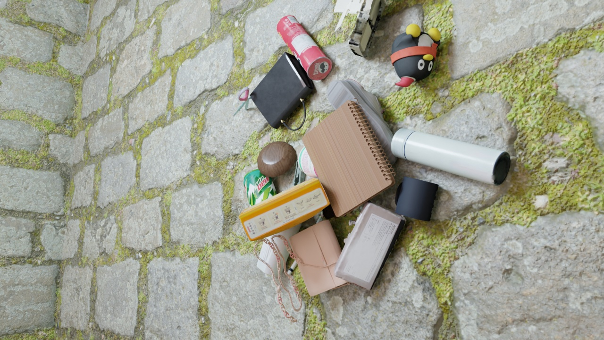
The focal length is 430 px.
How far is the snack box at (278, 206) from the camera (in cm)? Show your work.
Edges: (243, 229), (325, 191)
True span parallel to the image plane ~ 20.9 cm
Span in the image = sqrt((325 - 243)**2 + (229 - 191)**2) = 90 px
Depth = focal length * true span / span in the image = 430 * 20.9 / 90 = 99.9 cm
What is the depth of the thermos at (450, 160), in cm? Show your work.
Edges: (391, 143), (509, 170)
True span parallel to the image plane ~ 24.1 cm
Span in the image = sqrt((509 - 391)**2 + (170 - 143)**2) = 121 px
Depth = focal length * true span / span in the image = 430 * 24.1 / 121 = 85.6 cm
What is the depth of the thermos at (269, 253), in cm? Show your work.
Edges: (290, 227), (271, 275)
True span parallel to the image plane ~ 13.6 cm
Span in the image = sqrt((290 - 271)**2 + (275 - 227)**2) = 52 px
Depth = focal length * true span / span in the image = 430 * 13.6 / 52 = 112.5 cm
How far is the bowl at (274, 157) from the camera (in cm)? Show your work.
Edges: (257, 158), (297, 158)
True span parallel to the image plane ~ 11.1 cm
Span in the image = 297 - 257 = 40 px
Depth = focal length * true span / span in the image = 430 * 11.1 / 40 = 119.3 cm
